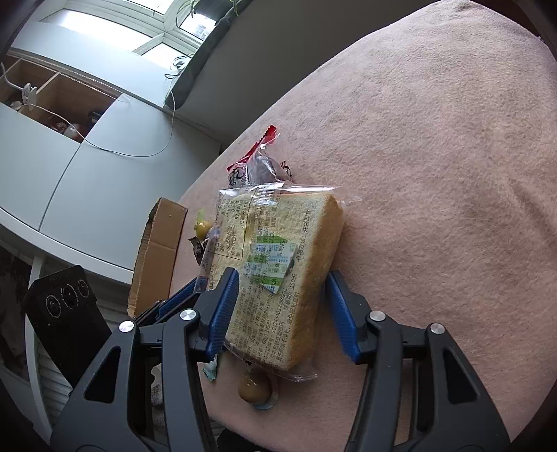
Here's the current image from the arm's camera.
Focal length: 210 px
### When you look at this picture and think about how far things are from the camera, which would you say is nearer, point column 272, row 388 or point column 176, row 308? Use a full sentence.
Of point column 272, row 388 and point column 176, row 308, the lower depth value goes to point column 272, row 388.

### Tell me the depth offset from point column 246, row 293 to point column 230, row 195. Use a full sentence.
Point column 230, row 195 sits deeper in the scene than point column 246, row 293, by 2.5 centimetres.

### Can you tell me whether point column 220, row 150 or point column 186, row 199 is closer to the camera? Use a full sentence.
Between point column 186, row 199 and point column 220, row 150, the nearer to the camera turns out to be point column 186, row 199.

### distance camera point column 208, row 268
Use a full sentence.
The camera's distance to point column 208, row 268 comes out to 14.4 centimetres.

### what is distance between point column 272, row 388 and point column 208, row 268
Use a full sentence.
The vector from point column 272, row 388 to point column 208, row 268 has a length of 10.3 centimetres.

